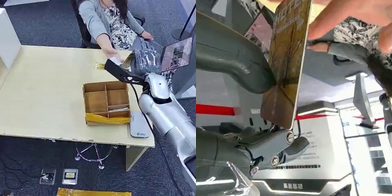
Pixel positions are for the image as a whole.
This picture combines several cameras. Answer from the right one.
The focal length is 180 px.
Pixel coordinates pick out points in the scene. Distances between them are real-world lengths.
- Estimate the distance that separates pixel (307, 79) and pixel (254, 96).
- 2.13 metres
- please estimate depth for pixel (307, 79)
- 3.08 metres
- For pixel (311, 64) and pixel (367, 140), whose distance to the camera is larger?
- Pixel (367, 140)
- how far past pixel (254, 96) is pixel (331, 107), depth-wise
- 3.74 metres
